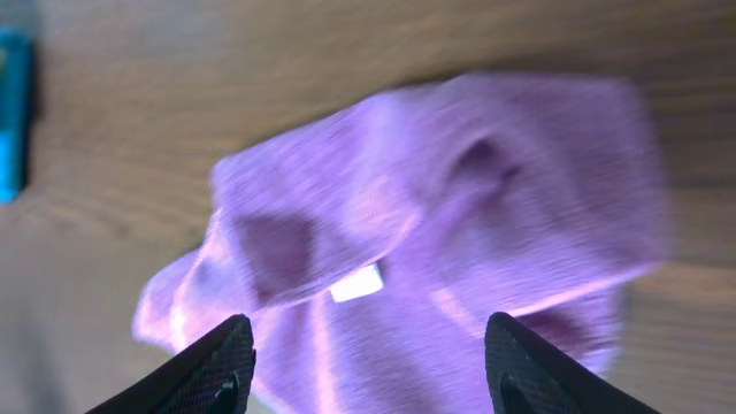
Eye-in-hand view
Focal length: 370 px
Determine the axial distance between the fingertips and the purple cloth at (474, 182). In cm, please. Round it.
Close to 8 cm.
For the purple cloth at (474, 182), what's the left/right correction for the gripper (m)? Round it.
Around 0.05 m right.
